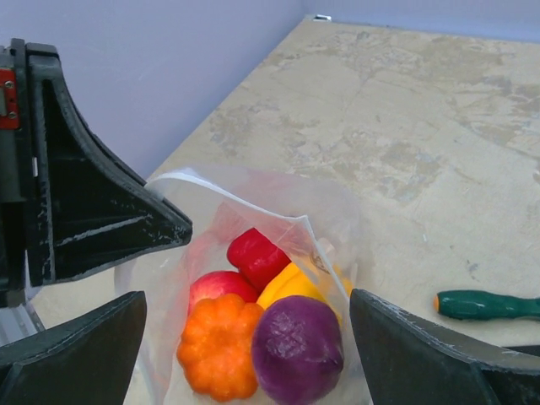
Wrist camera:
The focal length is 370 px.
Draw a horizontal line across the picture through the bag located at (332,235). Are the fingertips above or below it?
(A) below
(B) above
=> A
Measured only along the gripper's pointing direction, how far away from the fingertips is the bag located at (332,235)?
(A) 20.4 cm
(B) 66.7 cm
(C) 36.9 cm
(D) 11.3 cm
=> A
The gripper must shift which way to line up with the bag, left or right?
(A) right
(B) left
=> A
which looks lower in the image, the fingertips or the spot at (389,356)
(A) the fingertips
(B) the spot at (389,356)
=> B
